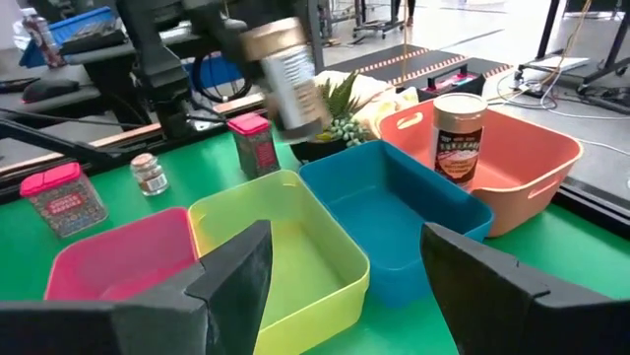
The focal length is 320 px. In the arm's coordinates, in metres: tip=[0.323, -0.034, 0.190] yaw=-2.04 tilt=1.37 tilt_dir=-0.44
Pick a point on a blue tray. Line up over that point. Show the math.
Blue tray: at (394, 222)
Spot straight below the gripper: below the picture
Offset right in the picture ≈ 0.051 m
Offset up in the picture ≈ 0.218 m
Picture right, in the arm's axes = (cos(yaw), sin(yaw)) = (cos(-2.04), sin(-2.04)) = (-0.452, -0.892)
Picture up, in the arm's axes = (-sin(yaw), cos(yaw)) = (0.892, -0.452)
Move = offset right × picture right + offset up × picture up = 0.051 × (-0.452, -0.892) + 0.218 × (0.892, -0.452) = (0.171, -0.144) m
New position = tip + move = (0.323, -0.034) + (0.171, -0.144) = (0.494, -0.178) m
Length of the move = √(0.171² + (-0.144)²) = 0.224 m
Lined up before moving (within 0.02 m)? 0.224 ≥ 0.02, so no
